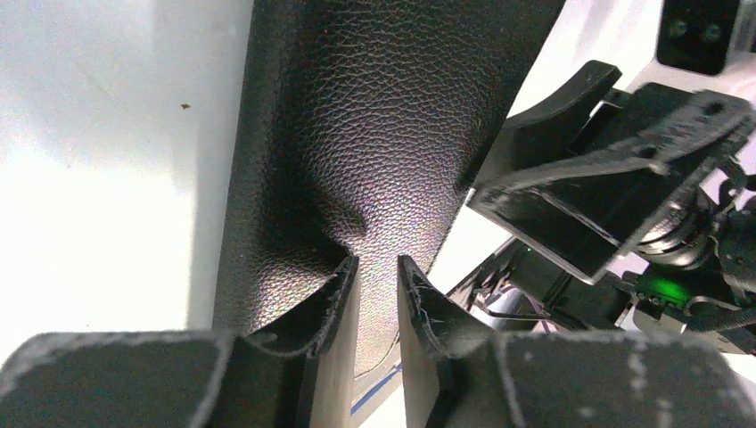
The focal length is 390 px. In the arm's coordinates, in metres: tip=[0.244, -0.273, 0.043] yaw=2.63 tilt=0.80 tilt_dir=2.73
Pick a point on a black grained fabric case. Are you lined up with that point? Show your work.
Black grained fabric case: at (384, 79)
Going straight down, the gripper lands at: (374, 261)
Offset right in the picture: about 0.014 m
Offset up in the picture: about 0.067 m
Picture right, in the arm's axes = (cos(yaw), sin(yaw)) = (cos(2.63), sin(2.63)) = (-0.872, 0.490)
Picture up, in the arm's axes = (-sin(yaw), cos(yaw)) = (-0.490, -0.872)
Move = offset right * picture right + offset up * picture up = 0.014 * (-0.872, 0.490) + 0.067 * (-0.490, -0.872) = (-0.045, -0.052) m
Goal = tip + move = (0.244, -0.273) + (-0.045, -0.052) = (0.199, -0.325) m
Distance to move = sqrt((-0.045)^2 + (-0.052)^2) = 0.069 m
Lined up (within 0.02 m)? 0.069 >= 0.02, so no
